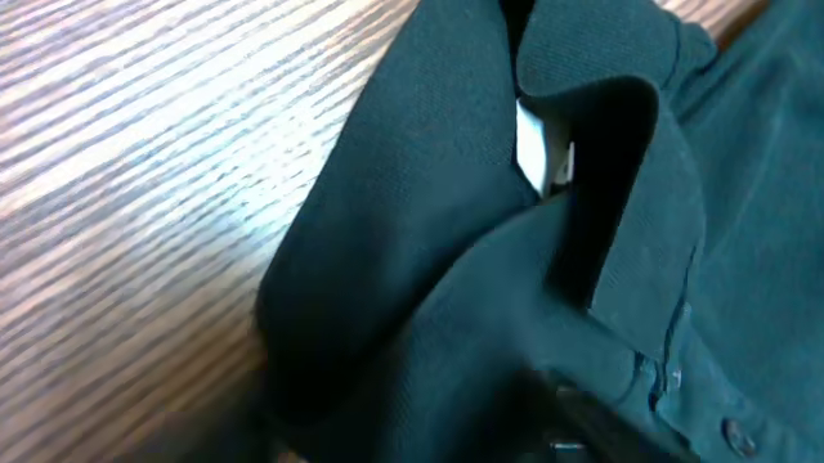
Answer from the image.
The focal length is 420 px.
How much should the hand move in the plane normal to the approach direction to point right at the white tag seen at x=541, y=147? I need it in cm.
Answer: right 3.8 centimetres, up 4.1 centimetres
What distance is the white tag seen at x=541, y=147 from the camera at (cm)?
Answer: approximately 12.1 centimetres
